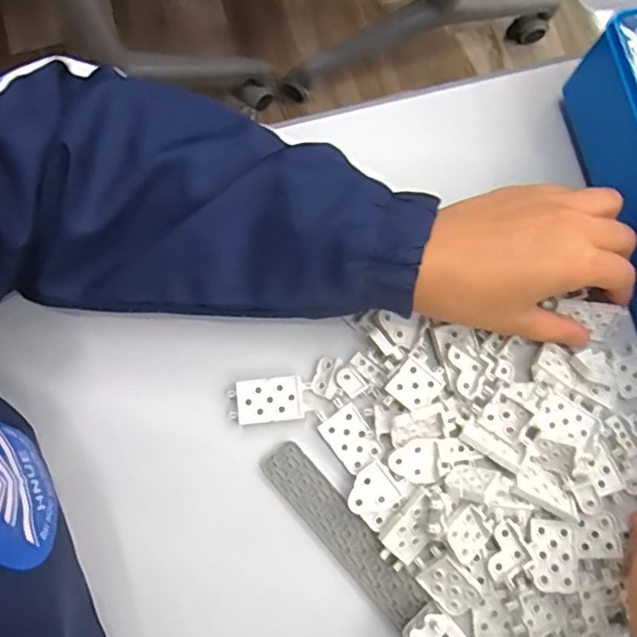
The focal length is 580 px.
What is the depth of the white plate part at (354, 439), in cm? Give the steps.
Edges: (333, 414), (369, 462)
Physical size ~ 3.6 cm
Size in the image = sqrt((369 - 333)**2 + (462 - 414)**2) = 60 px
Distance from the camera = focal length * physical size / size in the image = 580 * 3.6 / 60 = 34.8 cm
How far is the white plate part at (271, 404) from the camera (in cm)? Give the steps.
Edges: (235, 417), (309, 409)
Physical size ~ 4.5 cm
Size in the image = sqrt((309 - 235)**2 + (417 - 409)**2) = 74 px
Distance from the camera = focal length * physical size / size in the image = 580 * 4.5 / 74 = 35.3 cm
